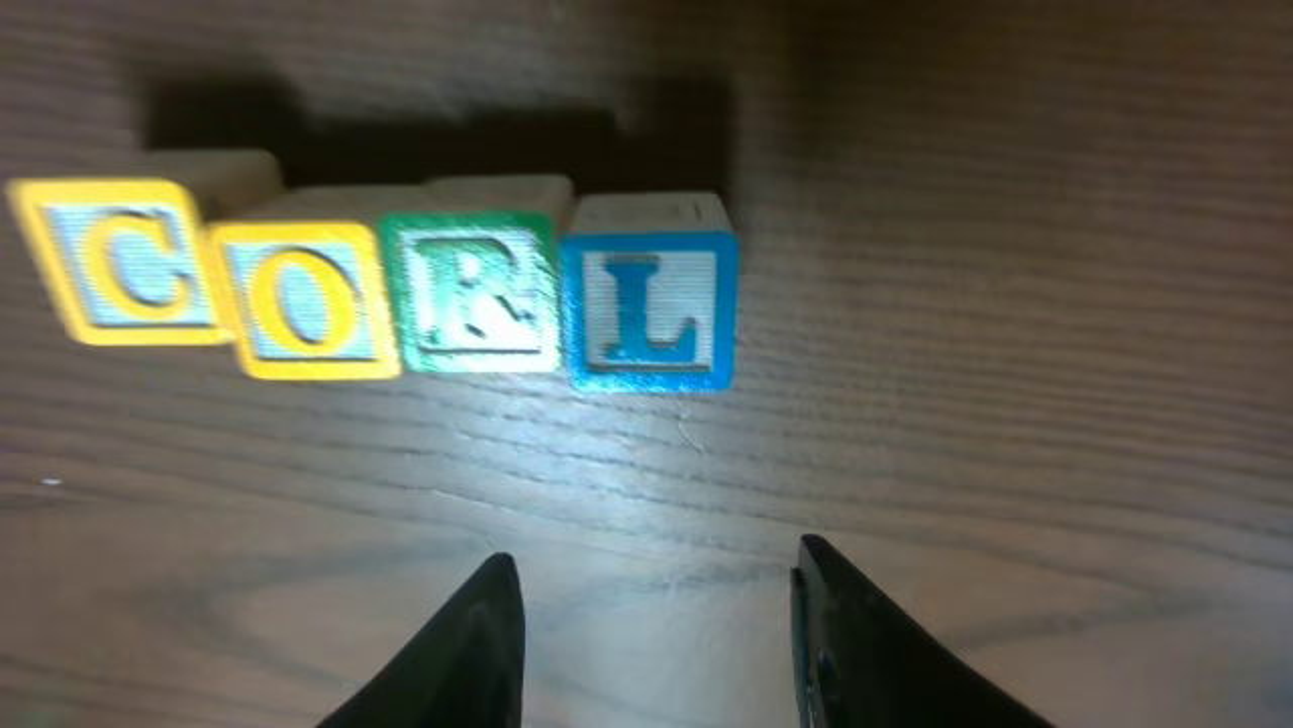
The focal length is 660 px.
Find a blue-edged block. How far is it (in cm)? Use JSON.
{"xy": [649, 245], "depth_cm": 10.9}
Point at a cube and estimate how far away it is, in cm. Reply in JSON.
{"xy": [469, 251], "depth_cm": 11.1}
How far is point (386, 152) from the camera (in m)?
0.133
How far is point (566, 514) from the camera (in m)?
0.173
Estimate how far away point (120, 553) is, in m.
0.182
